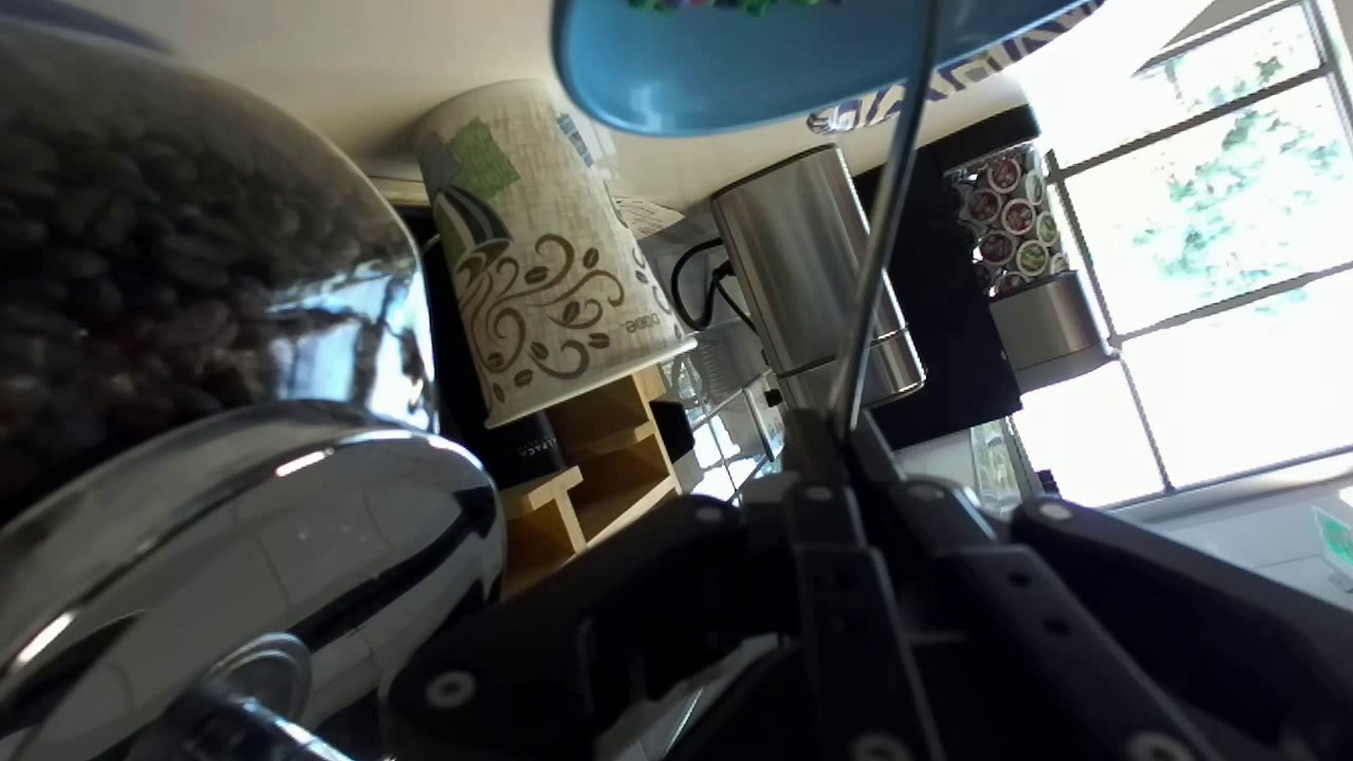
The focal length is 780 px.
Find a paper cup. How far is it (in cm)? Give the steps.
Position in the image: (555, 263)
Opposite edges: (475, 90), (592, 389)
Apparent size = sqrt((592 - 475)^2 + (389 - 90)^2) = 321 px
Actual size: about 11.3 cm
Distance from the camera = focal length * actual size / apparent size = 780 * 11.3 / 321 = 27.5 cm
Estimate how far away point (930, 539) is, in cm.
11.3
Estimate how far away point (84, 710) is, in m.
0.10
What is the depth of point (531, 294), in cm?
27.1
